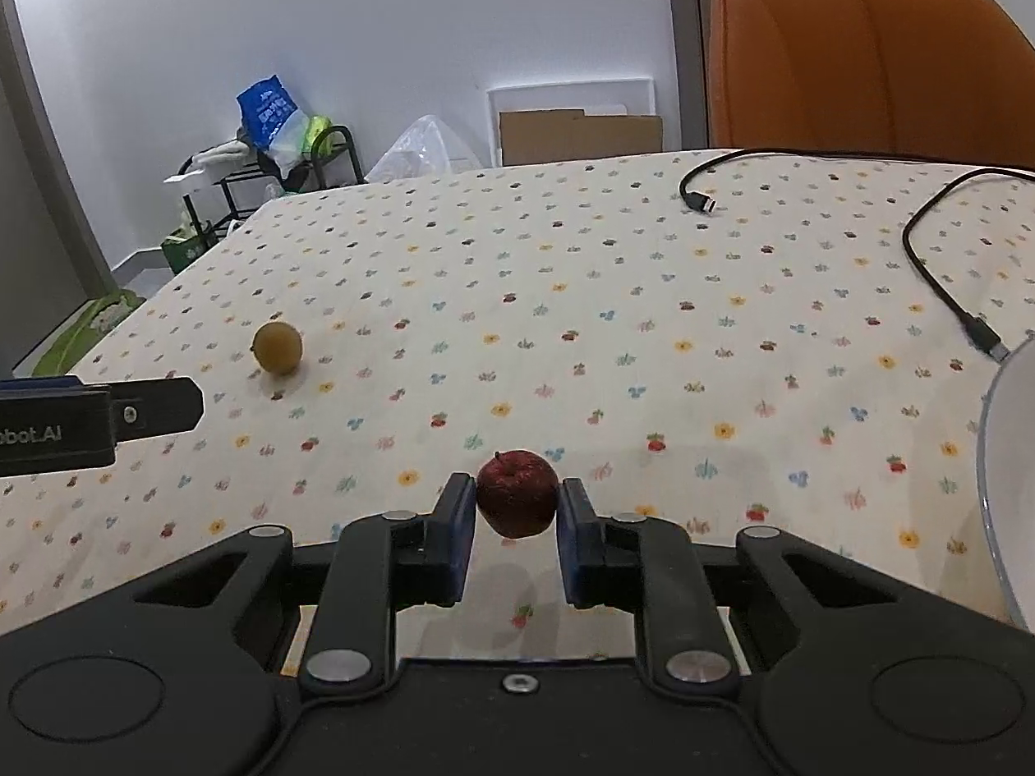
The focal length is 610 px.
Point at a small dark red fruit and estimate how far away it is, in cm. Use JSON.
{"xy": [516, 493], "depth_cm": 13.7}
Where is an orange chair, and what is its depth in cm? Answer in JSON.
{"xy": [880, 64], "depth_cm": 50.0}
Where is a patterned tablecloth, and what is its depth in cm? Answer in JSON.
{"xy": [586, 294], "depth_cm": 30.1}
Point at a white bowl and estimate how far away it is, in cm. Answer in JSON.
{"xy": [1028, 539], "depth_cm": 12.9}
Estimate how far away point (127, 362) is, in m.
0.331
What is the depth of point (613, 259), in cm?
32.5
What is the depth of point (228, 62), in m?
1.732
